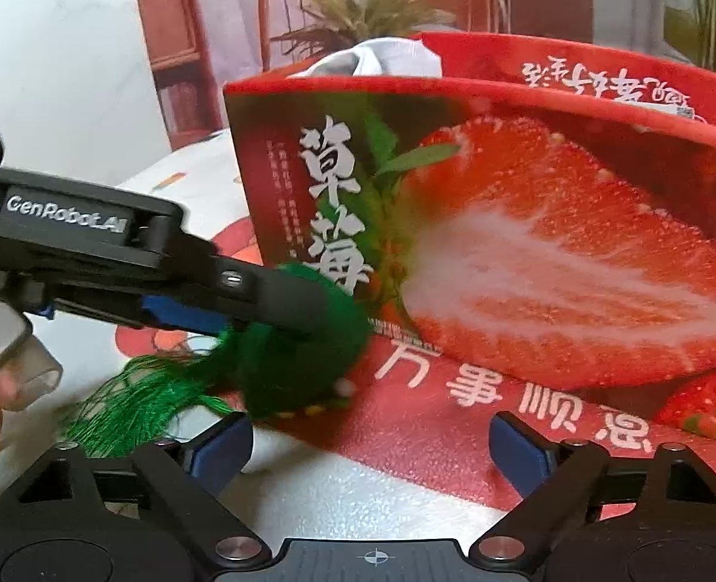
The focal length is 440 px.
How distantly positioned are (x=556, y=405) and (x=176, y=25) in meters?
0.925

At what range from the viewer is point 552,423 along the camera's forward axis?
177 millimetres

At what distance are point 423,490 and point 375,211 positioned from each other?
0.115 meters

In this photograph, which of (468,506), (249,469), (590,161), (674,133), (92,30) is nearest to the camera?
(674,133)

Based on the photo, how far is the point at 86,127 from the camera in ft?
3.139

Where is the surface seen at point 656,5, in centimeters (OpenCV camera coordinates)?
(36.1, -35.9, 37.4)

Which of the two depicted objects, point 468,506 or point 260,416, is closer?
point 468,506

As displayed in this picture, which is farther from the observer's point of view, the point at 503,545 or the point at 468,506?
the point at 468,506

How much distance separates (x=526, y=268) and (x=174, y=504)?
0.142m

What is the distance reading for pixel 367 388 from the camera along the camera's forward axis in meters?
0.208

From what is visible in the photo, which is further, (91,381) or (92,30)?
(92,30)

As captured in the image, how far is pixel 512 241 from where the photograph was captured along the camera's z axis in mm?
159

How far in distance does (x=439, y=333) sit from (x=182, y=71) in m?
0.862

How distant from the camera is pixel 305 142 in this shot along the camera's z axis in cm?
18.4

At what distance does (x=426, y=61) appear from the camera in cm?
20.5

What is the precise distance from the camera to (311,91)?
16.7 centimetres

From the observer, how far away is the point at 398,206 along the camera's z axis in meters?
0.178

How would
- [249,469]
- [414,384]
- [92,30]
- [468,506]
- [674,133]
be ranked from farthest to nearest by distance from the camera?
[92,30]
[414,384]
[249,469]
[468,506]
[674,133]

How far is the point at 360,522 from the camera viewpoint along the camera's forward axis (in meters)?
0.155

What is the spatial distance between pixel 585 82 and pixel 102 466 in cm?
37.0

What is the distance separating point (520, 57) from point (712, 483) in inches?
13.39

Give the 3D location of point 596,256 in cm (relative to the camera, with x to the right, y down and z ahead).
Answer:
(8.3, -1.3, 14.2)

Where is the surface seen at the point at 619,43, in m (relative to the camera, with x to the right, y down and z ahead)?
(0.326, -0.318, 0.433)
